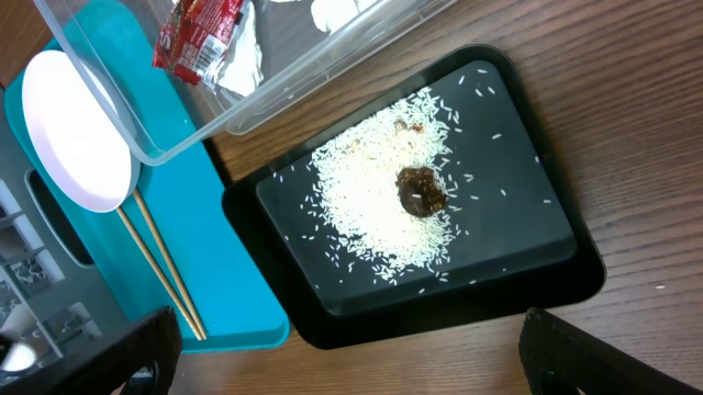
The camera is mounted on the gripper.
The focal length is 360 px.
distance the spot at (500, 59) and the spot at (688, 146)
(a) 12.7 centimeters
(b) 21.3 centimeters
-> (a) 12.7 centimeters
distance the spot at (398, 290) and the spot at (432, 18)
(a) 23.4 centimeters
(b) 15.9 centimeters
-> (a) 23.4 centimeters
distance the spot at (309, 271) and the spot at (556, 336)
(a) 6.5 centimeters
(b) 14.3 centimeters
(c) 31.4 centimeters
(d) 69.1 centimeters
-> (c) 31.4 centimeters
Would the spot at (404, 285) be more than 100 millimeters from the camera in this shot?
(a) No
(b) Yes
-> (b) Yes
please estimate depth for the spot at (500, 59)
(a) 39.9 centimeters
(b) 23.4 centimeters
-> (b) 23.4 centimeters
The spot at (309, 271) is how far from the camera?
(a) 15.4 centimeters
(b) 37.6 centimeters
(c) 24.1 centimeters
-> (b) 37.6 centimeters
